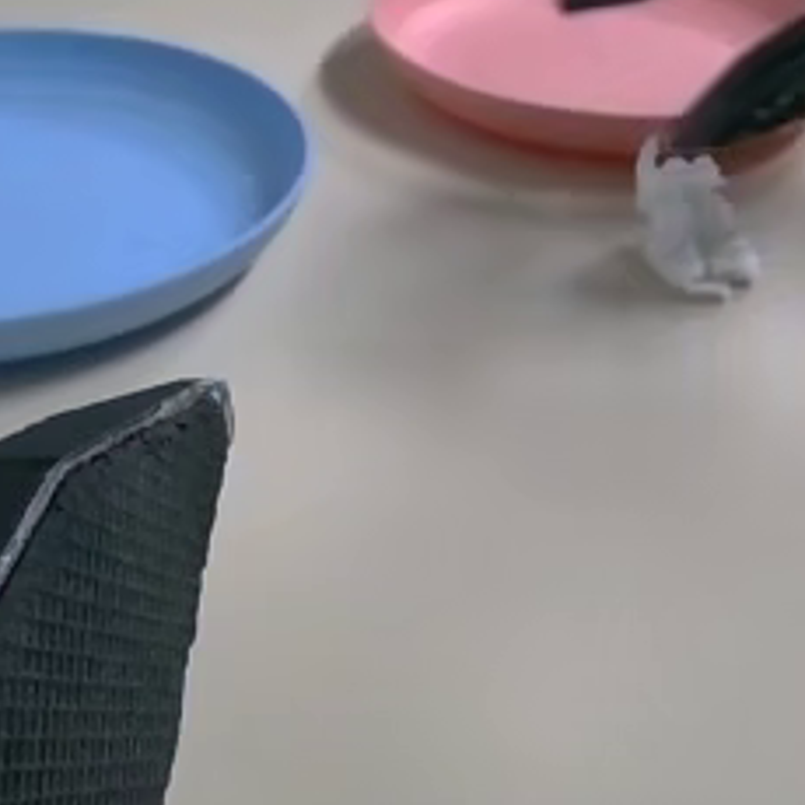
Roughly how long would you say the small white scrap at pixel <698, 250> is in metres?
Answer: 0.052
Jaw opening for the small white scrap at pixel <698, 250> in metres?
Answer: 0.029
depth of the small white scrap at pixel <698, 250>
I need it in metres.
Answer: 0.417
